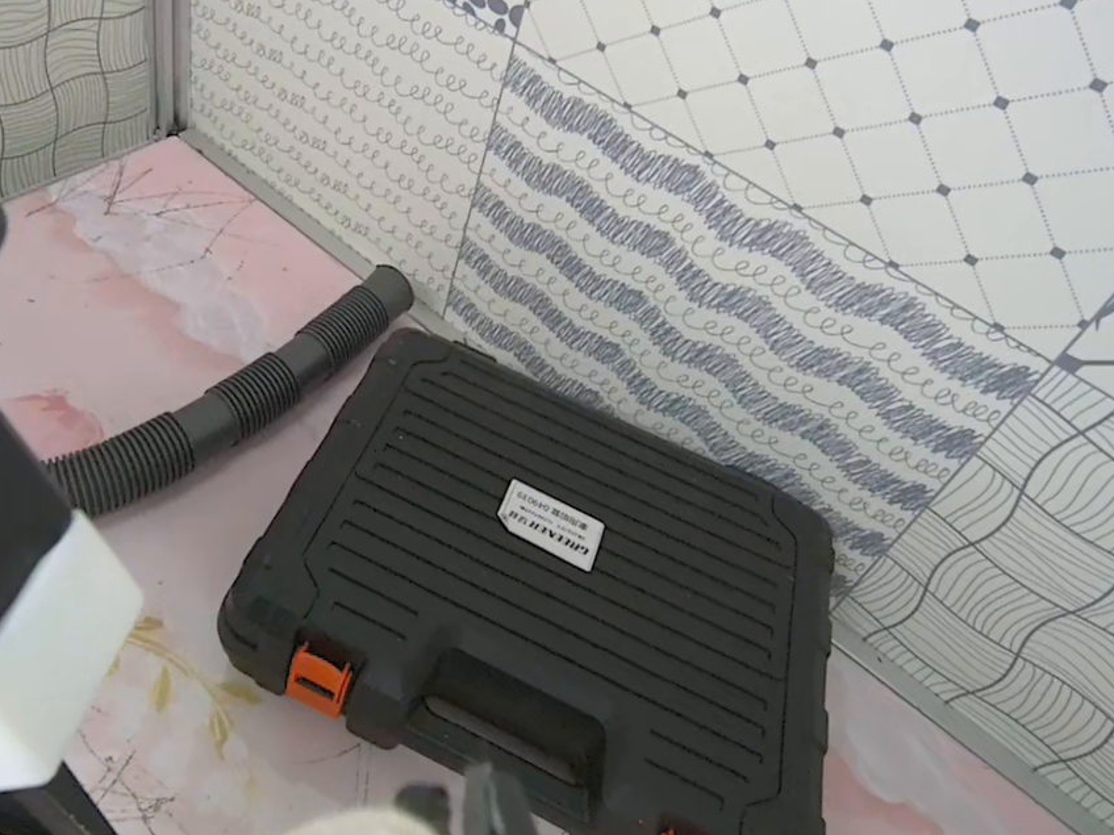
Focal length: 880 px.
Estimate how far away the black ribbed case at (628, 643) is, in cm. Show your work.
Physical size ~ 36.1 cm
Endpoints: (302, 473), (825, 746)
Size in the image = sqrt((825 - 302)**2 + (746 - 473)**2) = 590 px
Distance = focal length * physical size / size in the image = 880 * 36.1 / 590 = 53.8 cm
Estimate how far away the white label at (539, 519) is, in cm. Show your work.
Physical size ~ 6.9 cm
Endpoints: (503, 502), (596, 547)
Size in the image = sqrt((596 - 503)**2 + (547 - 502)**2) = 103 px
Distance = focal length * physical size / size in the image = 880 * 6.9 / 103 = 59.0 cm
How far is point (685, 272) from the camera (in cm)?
66.7
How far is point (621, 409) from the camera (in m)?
0.764
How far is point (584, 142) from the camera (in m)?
0.676
